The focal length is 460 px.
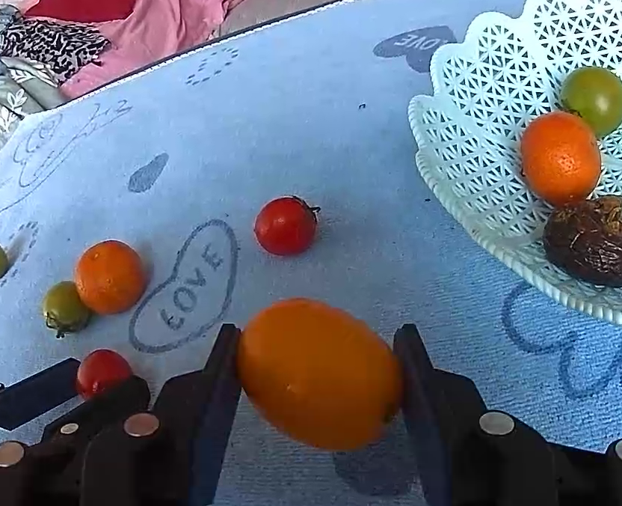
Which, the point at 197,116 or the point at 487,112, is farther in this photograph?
the point at 197,116

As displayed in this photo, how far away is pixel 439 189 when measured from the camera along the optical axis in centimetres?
13.8

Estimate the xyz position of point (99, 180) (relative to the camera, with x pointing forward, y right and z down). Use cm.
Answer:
(33.1, -16.7, -5.5)

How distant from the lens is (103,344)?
22.1 cm

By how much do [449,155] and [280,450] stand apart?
129 millimetres

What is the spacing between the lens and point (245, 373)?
109mm

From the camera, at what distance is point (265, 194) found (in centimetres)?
25.4

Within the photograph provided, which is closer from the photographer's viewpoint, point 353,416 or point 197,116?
point 353,416

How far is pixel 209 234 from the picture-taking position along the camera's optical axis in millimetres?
250

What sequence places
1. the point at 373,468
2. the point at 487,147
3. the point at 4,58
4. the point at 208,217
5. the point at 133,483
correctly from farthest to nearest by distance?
the point at 4,58
the point at 208,217
the point at 487,147
the point at 373,468
the point at 133,483

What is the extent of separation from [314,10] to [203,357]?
39.3 centimetres

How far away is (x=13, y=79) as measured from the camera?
0.930 m

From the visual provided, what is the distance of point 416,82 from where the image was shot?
0.899 feet

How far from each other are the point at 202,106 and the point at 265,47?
102 millimetres

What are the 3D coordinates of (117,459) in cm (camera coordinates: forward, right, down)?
(6.9, -3.3, 3.6)

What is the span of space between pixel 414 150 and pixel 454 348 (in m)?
0.116

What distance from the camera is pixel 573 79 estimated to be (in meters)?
0.178

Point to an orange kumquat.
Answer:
(318, 373)
